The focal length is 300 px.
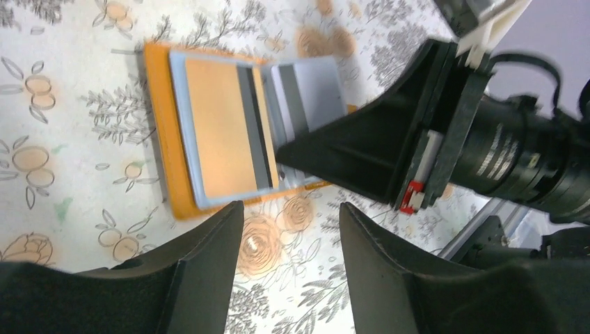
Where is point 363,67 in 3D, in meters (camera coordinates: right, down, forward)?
(0.068, -0.104, 0.301)

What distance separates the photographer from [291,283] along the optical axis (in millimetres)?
212

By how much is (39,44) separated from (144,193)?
0.089m

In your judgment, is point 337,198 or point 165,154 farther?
point 337,198

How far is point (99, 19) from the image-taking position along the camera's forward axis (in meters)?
0.166

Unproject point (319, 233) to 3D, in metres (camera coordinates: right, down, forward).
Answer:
(0.018, 0.049, 0.234)

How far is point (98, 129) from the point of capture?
0.157 meters

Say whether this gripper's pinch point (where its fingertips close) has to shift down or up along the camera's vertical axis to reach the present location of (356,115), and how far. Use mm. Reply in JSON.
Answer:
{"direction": "up", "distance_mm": 53}

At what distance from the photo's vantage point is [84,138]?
15.3 cm

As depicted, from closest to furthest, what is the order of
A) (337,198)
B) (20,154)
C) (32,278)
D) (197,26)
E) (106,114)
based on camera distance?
(32,278) → (20,154) → (106,114) → (197,26) → (337,198)

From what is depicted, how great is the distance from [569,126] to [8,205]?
0.288 meters

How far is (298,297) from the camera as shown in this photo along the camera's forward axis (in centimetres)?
21.3

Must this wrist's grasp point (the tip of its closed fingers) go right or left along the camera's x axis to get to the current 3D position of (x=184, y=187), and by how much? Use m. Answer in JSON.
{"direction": "left", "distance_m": 0.062}

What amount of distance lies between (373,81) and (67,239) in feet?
0.922

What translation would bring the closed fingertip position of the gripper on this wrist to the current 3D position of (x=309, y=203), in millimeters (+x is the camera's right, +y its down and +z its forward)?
(12, 7, 83)

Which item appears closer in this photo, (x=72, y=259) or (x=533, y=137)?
(x=72, y=259)

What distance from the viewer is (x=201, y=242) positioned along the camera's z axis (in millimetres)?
92

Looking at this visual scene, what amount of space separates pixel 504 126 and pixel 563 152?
3.4cm

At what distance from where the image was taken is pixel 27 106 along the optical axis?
0.142 metres

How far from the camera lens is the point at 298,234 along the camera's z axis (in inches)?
8.76

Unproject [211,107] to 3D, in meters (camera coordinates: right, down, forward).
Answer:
(-0.053, -0.039, 0.185)

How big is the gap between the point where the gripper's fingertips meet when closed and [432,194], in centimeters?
7.9

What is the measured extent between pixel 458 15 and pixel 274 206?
17.0 centimetres

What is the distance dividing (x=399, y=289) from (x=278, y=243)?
5.90 inches

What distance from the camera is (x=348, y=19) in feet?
0.982

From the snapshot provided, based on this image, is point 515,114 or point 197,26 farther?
point 197,26

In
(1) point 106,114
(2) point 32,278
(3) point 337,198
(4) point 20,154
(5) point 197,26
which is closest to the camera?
(2) point 32,278
